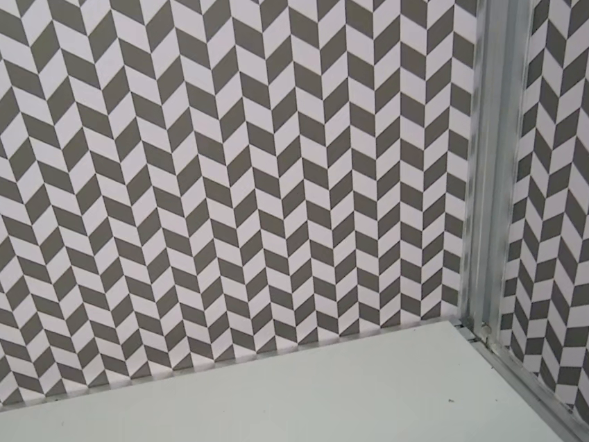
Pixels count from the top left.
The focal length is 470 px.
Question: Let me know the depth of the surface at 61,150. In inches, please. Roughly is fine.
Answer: It's 16 inches away.

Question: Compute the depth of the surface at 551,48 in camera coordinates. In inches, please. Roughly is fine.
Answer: Roughly 17 inches from the viewpoint.

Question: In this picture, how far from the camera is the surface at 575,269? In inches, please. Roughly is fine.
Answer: I'd estimate 17 inches.

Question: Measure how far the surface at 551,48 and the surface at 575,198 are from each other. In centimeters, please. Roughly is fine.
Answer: approx 11 centimeters

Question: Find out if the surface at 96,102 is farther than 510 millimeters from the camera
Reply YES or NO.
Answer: NO

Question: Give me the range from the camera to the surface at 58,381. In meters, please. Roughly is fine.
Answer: Approximately 0.47 meters.

